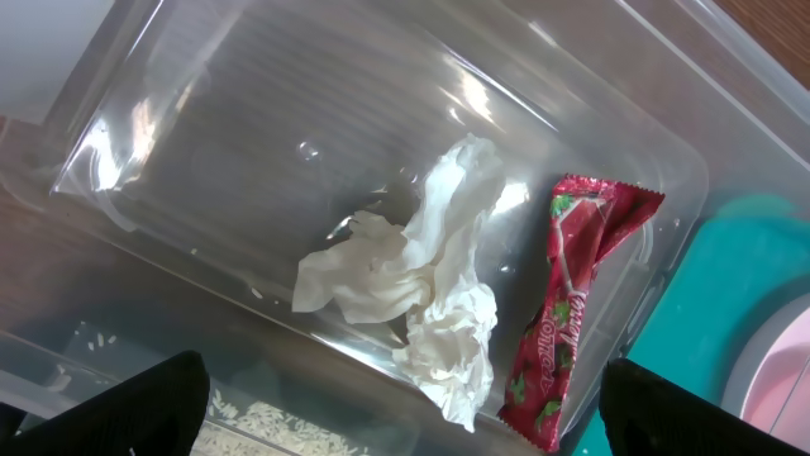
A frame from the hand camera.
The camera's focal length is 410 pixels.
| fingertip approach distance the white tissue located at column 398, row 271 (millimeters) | 72 |
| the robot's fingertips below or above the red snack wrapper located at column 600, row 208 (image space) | below |
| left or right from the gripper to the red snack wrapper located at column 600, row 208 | right |
